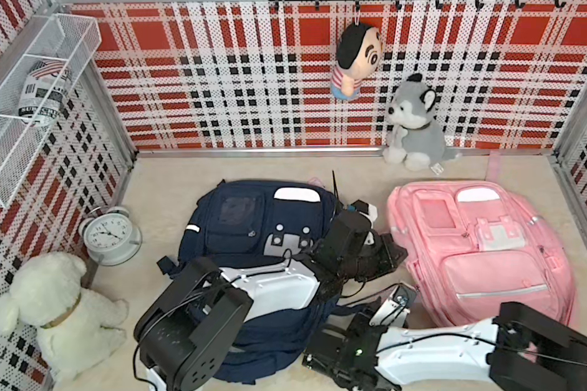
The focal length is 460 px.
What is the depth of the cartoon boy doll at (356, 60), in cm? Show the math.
Edge pixels: (353, 97), (360, 24)
Real size ~ 15.1 cm
Size in pixels = sqrt((360 - 353)**2 + (97 - 24)**2) = 73 px
Distance = focal length * real size / size in pixels = 460 * 15.1 / 73 = 95.2 cm
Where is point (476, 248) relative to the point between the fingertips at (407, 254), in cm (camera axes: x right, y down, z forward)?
15.9, -0.5, 6.5
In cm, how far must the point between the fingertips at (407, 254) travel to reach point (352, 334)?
20.0
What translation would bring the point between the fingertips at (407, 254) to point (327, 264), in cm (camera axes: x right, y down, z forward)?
-15.7, -0.5, -15.7
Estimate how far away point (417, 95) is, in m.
1.07
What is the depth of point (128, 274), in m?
1.02
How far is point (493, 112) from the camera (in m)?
1.21
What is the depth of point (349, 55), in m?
0.92
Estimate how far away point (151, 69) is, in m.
1.08
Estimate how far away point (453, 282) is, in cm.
88.7
